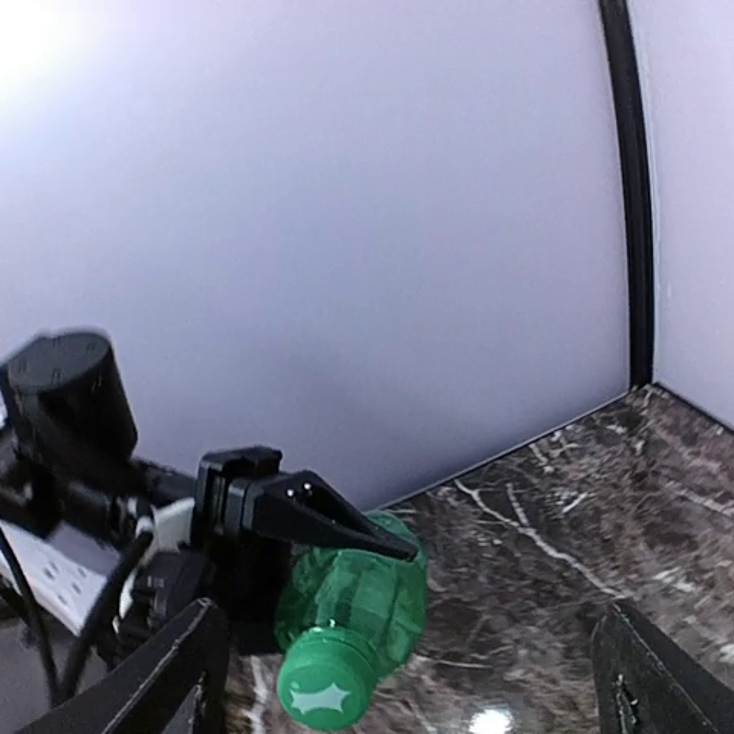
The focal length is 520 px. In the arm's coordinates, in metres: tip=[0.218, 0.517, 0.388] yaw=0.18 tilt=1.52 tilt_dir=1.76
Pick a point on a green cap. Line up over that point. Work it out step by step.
Green cap: at (328, 679)
Spot straight below the gripper: below the image
Gap right in the image ≈ -0.036 m
Gap up in the image ≈ 0.019 m
Image right, in the arm's axes = (cos(yaw), sin(yaw)) = (cos(0.18), sin(0.18)) = (0.984, 0.179)
Image up, in the arm's axes = (-sin(yaw), cos(yaw)) = (-0.179, 0.984)
Move = gap right × image right + gap up × image up = -0.036 × (0.984, 0.179) + 0.019 × (-0.179, 0.984) = (-0.039, 0.012) m
New position = tip + move = (0.218, 0.517) + (-0.039, 0.012) = (0.179, 0.529) m
Distance to move = √((-0.039)² + 0.012²) = 0.041 m
Already lined up (within 0.02 m)? 0.041 ≥ 0.02, so no
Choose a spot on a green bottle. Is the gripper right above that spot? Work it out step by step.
Green bottle: at (352, 604)
Spot straight below the gripper: below the image
Gap right in the image ≈ -0.037 m
Gap up in the image ≈ 0.061 m
Image right, in the arm's axes = (cos(yaw), sin(yaw)) = (cos(0.18), sin(0.18)) = (0.984, 0.179)
Image up, in the arm's axes = (-sin(yaw), cos(yaw)) = (-0.179, 0.984)
Move = gap right × image right + gap up × image up = -0.037 × (0.984, 0.179) + 0.061 × (-0.179, 0.984) = (-0.047, 0.053) m
New position = tip + move = (0.218, 0.517) + (-0.047, 0.053) = (0.171, 0.570) m
Distance to move = √((-0.047)² + 0.053²) = 0.071 m
Lined up (within 0.02 m)? 0.071 ≥ 0.02, so no
